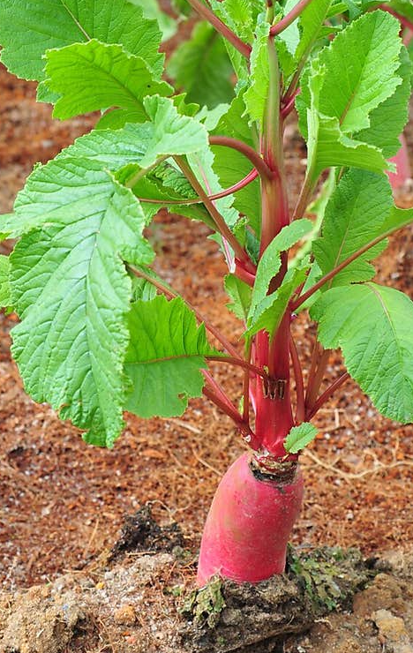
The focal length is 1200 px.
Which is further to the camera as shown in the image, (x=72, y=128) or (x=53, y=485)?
(x=72, y=128)

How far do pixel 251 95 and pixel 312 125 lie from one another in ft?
0.34

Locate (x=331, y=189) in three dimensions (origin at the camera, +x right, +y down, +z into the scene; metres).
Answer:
(0.18, -0.19, 1.69)

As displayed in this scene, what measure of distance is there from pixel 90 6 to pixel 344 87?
0.39 metres

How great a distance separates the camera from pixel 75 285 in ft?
4.64

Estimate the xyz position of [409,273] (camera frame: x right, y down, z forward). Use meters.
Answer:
(0.48, -0.13, 2.85)

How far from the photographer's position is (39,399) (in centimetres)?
141

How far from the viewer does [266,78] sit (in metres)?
1.56

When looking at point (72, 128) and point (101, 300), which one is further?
point (72, 128)

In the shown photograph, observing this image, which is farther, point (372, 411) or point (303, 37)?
point (372, 411)

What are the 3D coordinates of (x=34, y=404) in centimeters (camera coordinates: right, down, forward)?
(-36, 16, 255)

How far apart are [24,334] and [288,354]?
498 mm

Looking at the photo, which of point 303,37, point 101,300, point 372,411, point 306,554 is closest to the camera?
point 101,300

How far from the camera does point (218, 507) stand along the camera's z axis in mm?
1912

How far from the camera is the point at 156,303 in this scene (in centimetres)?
161

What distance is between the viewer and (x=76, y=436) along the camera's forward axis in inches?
97.4

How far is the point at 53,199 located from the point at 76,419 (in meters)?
0.28

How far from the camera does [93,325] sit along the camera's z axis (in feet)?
4.58

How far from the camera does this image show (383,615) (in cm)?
203

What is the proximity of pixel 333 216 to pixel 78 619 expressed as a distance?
0.78m

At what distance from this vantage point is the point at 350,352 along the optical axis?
5.33 ft

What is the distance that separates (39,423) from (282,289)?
3.41 feet

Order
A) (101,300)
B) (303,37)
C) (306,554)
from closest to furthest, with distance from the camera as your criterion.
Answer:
(101,300) < (303,37) < (306,554)
